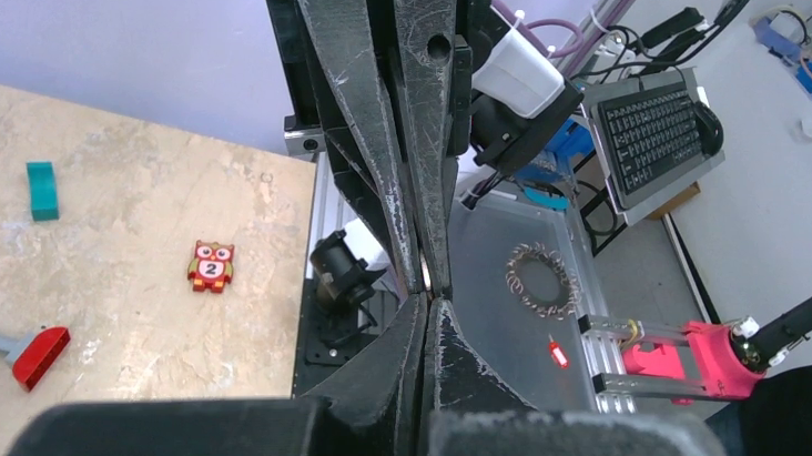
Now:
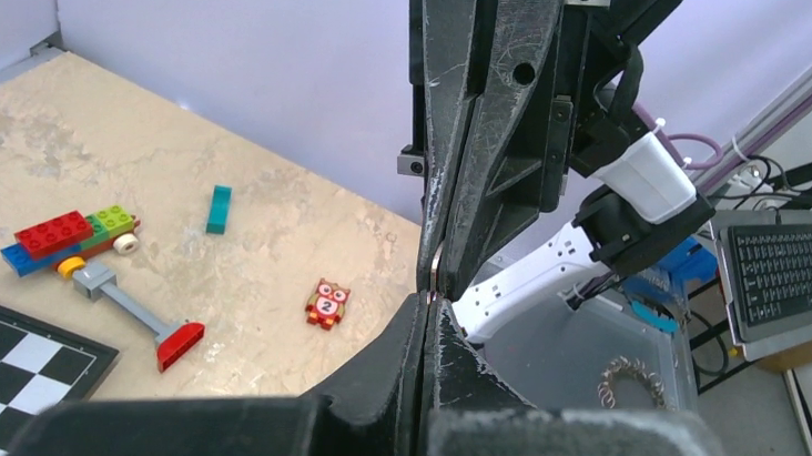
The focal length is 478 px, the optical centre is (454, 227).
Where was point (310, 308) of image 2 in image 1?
[192, 276]
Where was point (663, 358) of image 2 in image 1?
[560, 235]
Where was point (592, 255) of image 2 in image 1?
[477, 160]
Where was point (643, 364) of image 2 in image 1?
[543, 245]
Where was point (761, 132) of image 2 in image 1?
[616, 0]
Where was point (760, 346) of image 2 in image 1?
[638, 210]
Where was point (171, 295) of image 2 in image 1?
[11, 304]
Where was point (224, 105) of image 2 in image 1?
[5, 59]
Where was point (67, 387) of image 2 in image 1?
out of view
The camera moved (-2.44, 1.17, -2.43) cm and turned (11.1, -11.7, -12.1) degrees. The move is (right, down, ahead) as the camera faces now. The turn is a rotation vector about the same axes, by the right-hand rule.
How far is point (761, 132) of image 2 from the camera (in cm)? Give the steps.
In image 1: (616, 0)
Lens distortion: small
Corrected for the turn = (616, 0) rotated by (-11.1, 11.7, 12.1) degrees = (757, 137)
Disparity in y = 137 − 132 = 5 px, too small to triangulate
Depth ≈ 64.2 cm
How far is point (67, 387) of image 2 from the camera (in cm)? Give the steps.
In image 1: out of view, so can't triangulate
Depth ≈ 50.2 cm
